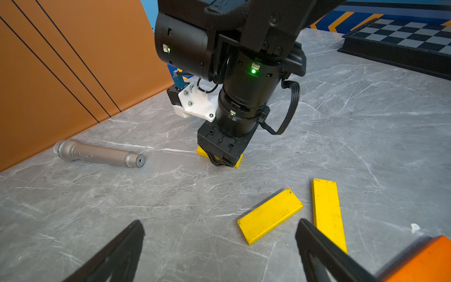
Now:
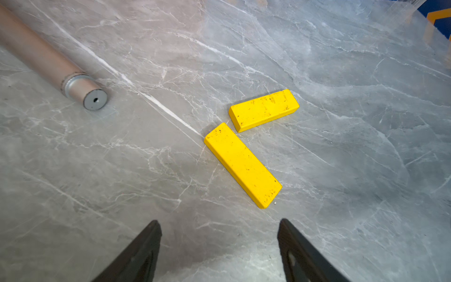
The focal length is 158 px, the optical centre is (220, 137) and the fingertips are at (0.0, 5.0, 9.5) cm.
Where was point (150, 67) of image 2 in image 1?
[160, 136]
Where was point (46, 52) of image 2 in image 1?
[111, 151]
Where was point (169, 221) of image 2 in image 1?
[193, 194]
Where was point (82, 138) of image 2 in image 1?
[139, 181]
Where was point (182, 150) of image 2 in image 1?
[188, 162]
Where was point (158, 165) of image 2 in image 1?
[179, 174]
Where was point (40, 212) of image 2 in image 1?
[132, 218]
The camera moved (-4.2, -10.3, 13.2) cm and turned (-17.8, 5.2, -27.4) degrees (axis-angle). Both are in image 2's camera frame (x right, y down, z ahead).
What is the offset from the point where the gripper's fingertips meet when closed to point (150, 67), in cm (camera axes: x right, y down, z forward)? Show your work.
Match in image 1: (160, 136)
Lens distortion: small, but non-square pixels can throw off triangulation
Estimated depth ≈ 21.3 cm
Right of the camera ≈ -9.4 cm
Down from the camera ≈ -8.9 cm
From the fingertips = (right, down, depth) - fingertips = (-9.4, -8.9, 21.3) - (0.0, 5.0, 9.5) = (-9.4, -13.9, 11.8) cm
Between the fingers? no
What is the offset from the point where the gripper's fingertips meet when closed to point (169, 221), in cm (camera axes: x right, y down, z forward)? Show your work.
Match in image 1: (193, 194)
Lens distortion: small
Corrected for the turn = (193, 194) rotated by (17.8, -5.2, 27.4) degrees = (168, 124)
Parallax in y = 124 - 221 = -97 px
Pixels from centre = 124 - 137 = -13 px
Depth = (focal length · move down - pixels from centre · move ahead) / parallax = (158 · (-10.3) - (-13) · 13.2) / (-97) = (-1627.4 - (-171.6)) / (-97) = -1455.8 / (-97) = 15.0 cm
Right of the camera ≈ -4.9 cm
Down from the camera ≈ 7.5 cm
From the fingertips = (right, down, depth) - fingertips = (-4.9, 7.5, 15.0) - (0.0, 5.0, 9.5) = (-4.9, 2.5, 5.5) cm
Between the fingers? no
